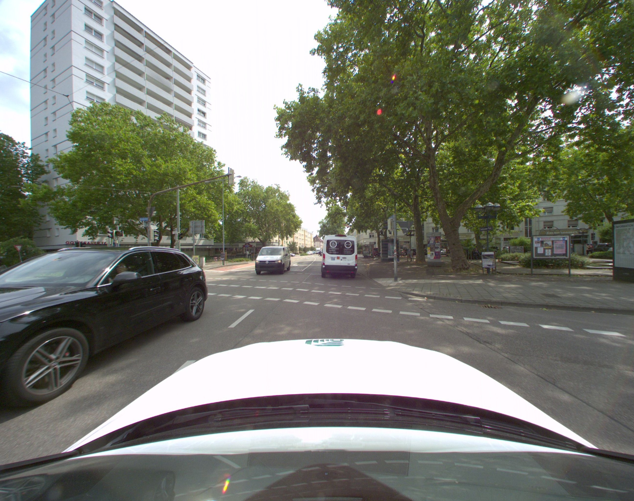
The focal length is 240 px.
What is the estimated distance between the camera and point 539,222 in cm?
5115

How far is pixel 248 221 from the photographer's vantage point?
5883 cm

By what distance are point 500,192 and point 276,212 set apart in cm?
3962

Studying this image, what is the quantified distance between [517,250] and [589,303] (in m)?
23.1

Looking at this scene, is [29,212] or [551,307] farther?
[29,212]

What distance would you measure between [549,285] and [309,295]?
908 cm

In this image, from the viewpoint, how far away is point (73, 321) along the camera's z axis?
277 cm

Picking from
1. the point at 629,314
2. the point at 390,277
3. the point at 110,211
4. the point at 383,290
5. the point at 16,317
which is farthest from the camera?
the point at 110,211

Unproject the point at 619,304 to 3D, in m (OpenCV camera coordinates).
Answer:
(7.78, 1.42, 6.19)

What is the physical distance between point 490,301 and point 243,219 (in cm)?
5816

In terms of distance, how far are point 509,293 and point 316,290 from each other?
21.4ft

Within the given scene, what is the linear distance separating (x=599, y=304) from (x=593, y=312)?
0.60 metres

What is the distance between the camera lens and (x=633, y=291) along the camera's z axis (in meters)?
7.51

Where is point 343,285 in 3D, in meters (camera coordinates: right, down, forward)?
(1.01, 1.64, 10.79)

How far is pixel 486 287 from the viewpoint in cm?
896

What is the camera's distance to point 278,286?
1035cm

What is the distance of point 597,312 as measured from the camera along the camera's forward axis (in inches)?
232

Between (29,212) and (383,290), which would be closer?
(383,290)

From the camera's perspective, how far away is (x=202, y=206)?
31.1m

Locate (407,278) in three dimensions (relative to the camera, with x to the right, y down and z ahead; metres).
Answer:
(4.58, 1.54, 12.69)

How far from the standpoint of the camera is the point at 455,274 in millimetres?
13883

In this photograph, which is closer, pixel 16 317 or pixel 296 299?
pixel 16 317

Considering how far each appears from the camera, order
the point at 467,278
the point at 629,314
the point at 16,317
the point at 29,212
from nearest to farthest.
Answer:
the point at 16,317, the point at 629,314, the point at 467,278, the point at 29,212
